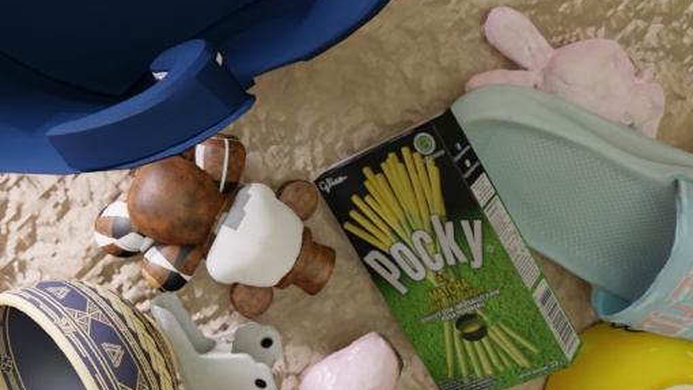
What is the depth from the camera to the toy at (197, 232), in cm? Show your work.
Opposite edges: (132, 172), (326, 285)
Actual size parallel to the image plane ≈ 11.5 cm
Apparent size = √((326 - 132)² + (285 - 172)²) = 225 px
Focal length ≈ 1250 px
Depth = focal length × actual size / apparent size = 1250 × 11.5 / 225 = 63.9 cm
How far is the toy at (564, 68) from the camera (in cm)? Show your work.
Opposite edges: (468, 80), (659, 128)
Actual size parallel to the image plane ≈ 10.9 cm
Apparent size = √((659 - 468)² + (128 - 80)²) = 197 px
Depth = focal length × actual size / apparent size = 1250 × 10.9 / 197 = 69.2 cm
